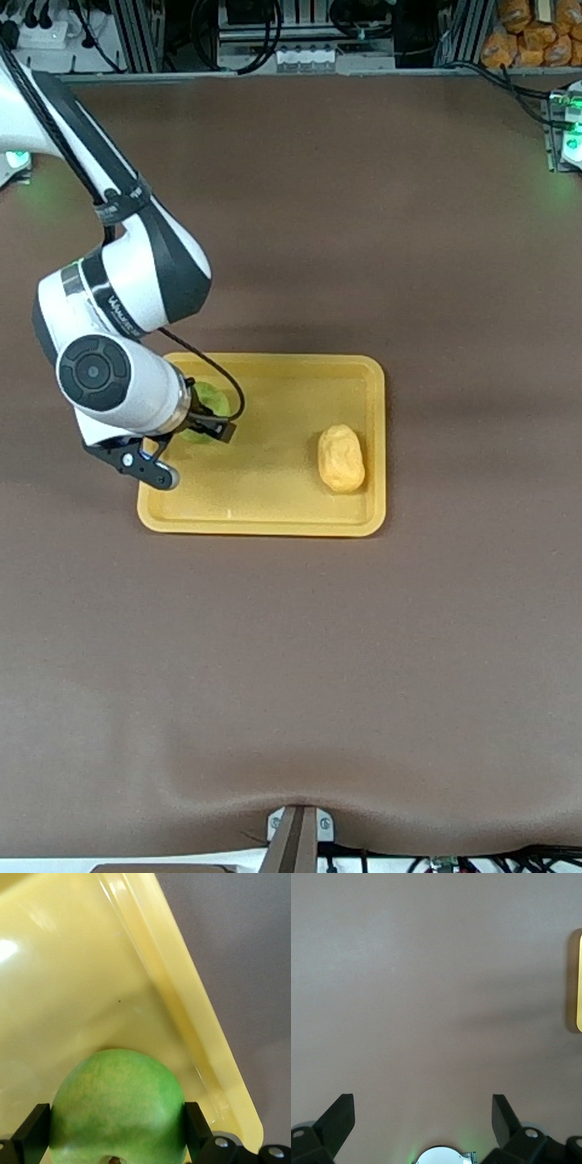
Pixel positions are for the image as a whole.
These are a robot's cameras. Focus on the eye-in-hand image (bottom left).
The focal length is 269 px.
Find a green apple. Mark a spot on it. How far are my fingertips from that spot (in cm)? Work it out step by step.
Where the fingertips would meet: pixel (117, 1111), depth ≈ 16.4 cm
Green apple: pixel (117, 1115), depth ≈ 13.1 cm
Ahead = object depth − fingertip depth = 13.1 − 16.4 = -3.3 cm
Right of the fingertips ≈ 0.2 cm
Down from the fingertips ≈ -1.0 cm
Total distance = √(ahead² + right² + down²) = √((-3.3)² + 0.2² + (-1.0)²) = 3.5 cm
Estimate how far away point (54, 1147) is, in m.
0.138
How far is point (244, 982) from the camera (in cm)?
17.3
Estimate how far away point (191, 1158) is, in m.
0.130
